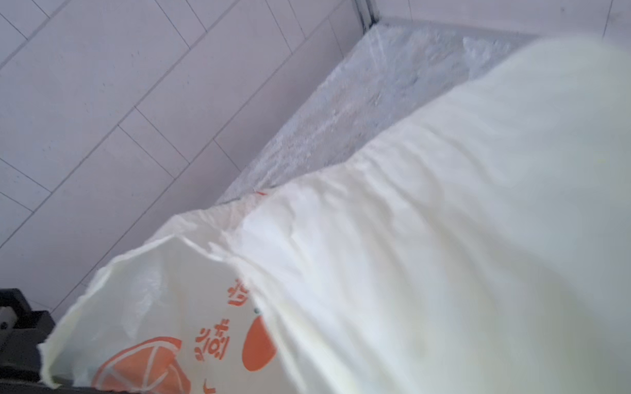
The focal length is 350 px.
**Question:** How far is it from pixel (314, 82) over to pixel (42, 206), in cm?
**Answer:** 51.1 centimeters

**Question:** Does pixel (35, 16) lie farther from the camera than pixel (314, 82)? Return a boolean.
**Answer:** False

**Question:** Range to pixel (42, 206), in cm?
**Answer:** 53.4 centimeters

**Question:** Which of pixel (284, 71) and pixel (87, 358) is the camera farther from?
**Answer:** Pixel (284, 71)

